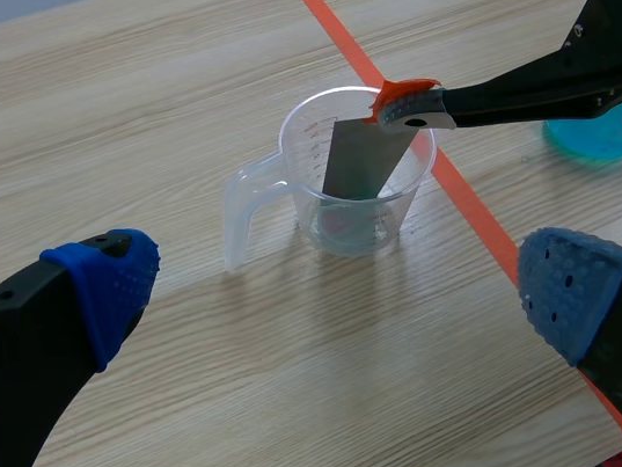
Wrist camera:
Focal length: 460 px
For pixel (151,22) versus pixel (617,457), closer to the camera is pixel (617,457).
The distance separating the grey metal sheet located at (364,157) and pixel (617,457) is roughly 22.6 centimetres.
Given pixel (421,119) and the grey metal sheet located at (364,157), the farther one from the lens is the grey metal sheet located at (364,157).
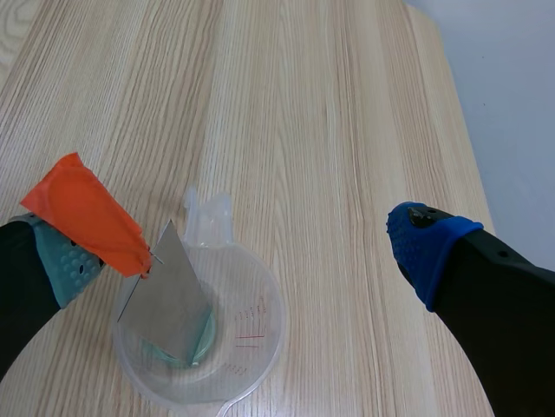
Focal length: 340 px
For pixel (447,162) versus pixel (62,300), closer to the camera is pixel (62,300).
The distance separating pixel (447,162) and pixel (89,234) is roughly 47.1 centimetres.
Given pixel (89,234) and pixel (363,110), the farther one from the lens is pixel (363,110).
